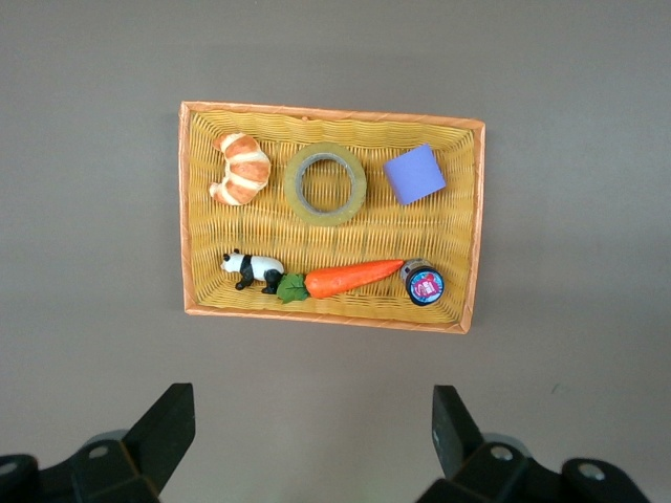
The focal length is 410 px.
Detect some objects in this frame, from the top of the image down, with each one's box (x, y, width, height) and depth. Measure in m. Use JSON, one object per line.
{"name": "yellow wicker basket", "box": [179, 102, 305, 231], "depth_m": 0.585}
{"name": "croissant", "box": [209, 133, 61, 72], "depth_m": 0.537}
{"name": "tape roll", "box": [284, 141, 83, 85], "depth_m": 0.538}
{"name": "blue block", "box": [384, 145, 63, 60], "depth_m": 0.519}
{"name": "panda figurine", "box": [221, 249, 63, 45], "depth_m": 0.576}
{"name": "orange carrot", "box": [305, 259, 99, 40], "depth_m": 0.577}

